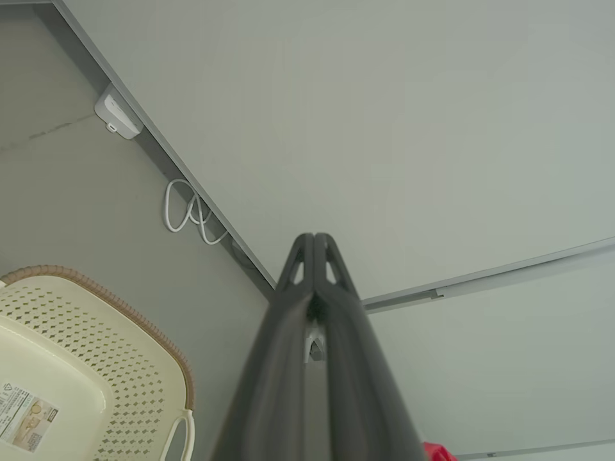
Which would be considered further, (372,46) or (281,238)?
(281,238)

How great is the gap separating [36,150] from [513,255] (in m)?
0.999

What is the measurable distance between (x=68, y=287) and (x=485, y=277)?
2.864 ft

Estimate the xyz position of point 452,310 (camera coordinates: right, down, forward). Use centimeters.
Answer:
(41.8, 23.0, 88.6)

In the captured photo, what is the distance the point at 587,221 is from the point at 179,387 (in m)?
0.876

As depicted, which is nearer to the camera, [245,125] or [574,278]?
[245,125]

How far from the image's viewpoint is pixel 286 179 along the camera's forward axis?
70.1cm

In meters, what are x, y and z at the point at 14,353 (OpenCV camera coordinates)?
(-0.374, 0.157, 0.404)

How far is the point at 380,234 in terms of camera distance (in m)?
0.760

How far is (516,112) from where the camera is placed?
1.804 feet

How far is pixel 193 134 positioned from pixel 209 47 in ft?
0.587

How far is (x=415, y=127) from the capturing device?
23.34 inches

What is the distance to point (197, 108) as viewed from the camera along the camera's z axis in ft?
2.058

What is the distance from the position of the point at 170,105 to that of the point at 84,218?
0.266 m

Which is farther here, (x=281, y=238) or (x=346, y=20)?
(x=281, y=238)

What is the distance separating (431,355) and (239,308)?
645 mm

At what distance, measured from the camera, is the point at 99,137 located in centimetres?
62.6

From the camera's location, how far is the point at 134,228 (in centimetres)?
63.8

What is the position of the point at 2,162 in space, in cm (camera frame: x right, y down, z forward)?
(-45.1, -10.1, 46.3)

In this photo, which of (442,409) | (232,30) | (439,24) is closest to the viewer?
(439,24)

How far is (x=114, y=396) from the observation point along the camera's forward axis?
48.5cm

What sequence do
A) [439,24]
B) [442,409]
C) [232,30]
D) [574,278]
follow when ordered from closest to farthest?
1. [439,24]
2. [232,30]
3. [574,278]
4. [442,409]

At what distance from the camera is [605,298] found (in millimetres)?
776
